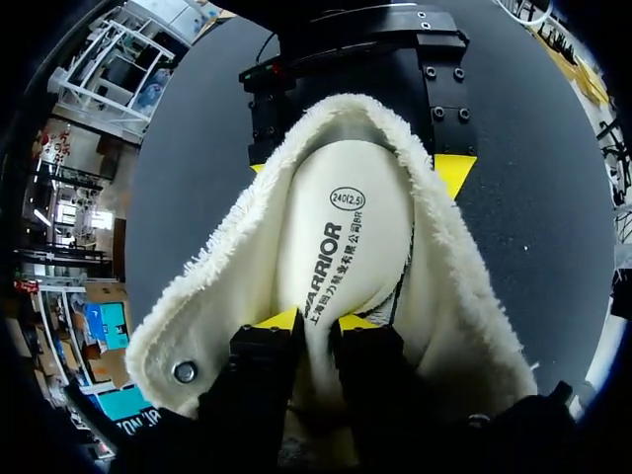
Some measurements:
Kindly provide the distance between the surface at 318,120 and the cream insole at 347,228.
5.0 cm or so.

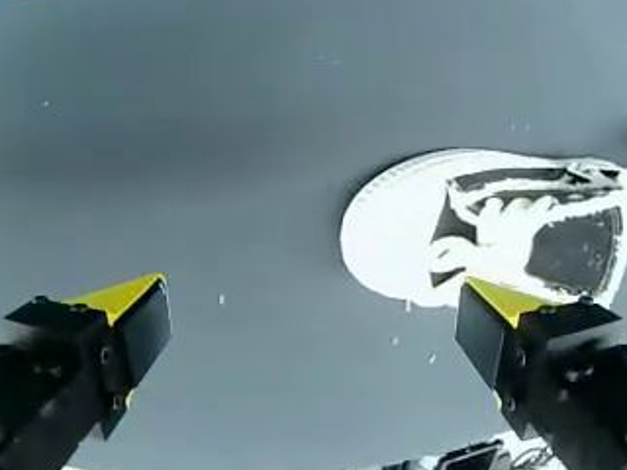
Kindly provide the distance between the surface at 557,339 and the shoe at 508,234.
17.5 cm or so.

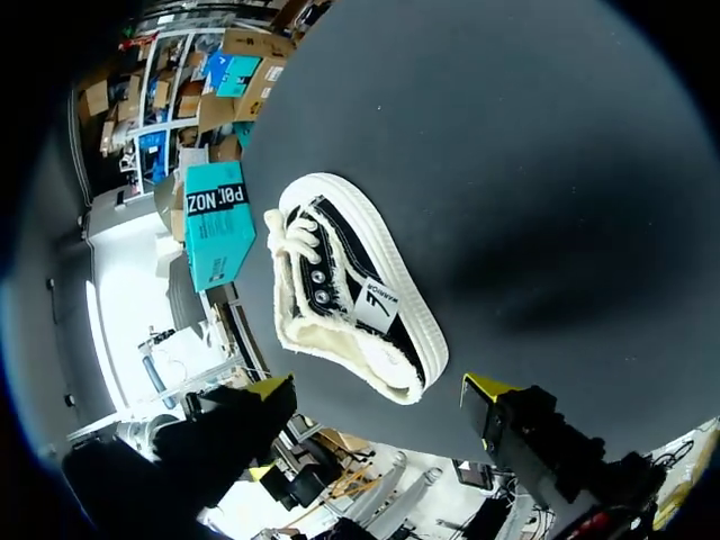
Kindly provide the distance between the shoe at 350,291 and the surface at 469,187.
12.4 cm or so.

